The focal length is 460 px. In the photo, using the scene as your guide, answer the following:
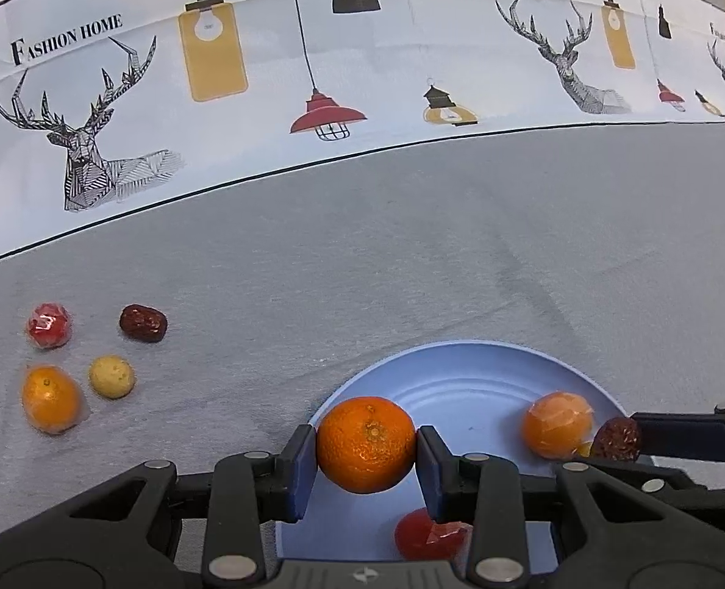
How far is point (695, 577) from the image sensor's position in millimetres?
42

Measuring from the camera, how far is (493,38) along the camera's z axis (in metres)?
0.505

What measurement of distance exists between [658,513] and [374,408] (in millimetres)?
102

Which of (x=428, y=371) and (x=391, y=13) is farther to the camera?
(x=391, y=13)

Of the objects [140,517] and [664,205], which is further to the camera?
[664,205]

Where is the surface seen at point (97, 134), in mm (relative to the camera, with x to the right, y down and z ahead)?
(-269, -168, 386)

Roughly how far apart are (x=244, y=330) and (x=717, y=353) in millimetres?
355

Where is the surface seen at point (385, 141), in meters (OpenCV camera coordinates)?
(0.022, -0.152, 0.433)

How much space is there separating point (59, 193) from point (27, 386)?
244mm

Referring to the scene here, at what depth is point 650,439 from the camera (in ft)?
0.489

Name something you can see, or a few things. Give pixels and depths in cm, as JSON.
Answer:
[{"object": "smooth kumquat", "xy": [51, 397], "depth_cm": 20.6}, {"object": "grey woven bedspread", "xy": [443, 260], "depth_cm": 32.8}, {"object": "shiny wrapped red fruit", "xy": [49, 324], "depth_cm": 24.9}, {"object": "dimpled mandarin", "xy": [366, 453], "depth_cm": 13.9}, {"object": "pale round longan", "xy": [111, 377], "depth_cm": 23.2}, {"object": "wrinkled red date", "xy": [142, 323], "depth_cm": 26.3}]

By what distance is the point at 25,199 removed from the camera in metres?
0.357

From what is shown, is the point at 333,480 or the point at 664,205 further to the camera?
the point at 664,205

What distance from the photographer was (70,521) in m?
0.060

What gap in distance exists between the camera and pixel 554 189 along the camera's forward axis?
1.299ft

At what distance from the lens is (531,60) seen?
52.7 cm

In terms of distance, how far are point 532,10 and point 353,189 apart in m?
0.415

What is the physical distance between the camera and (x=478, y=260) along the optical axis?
1.079 feet
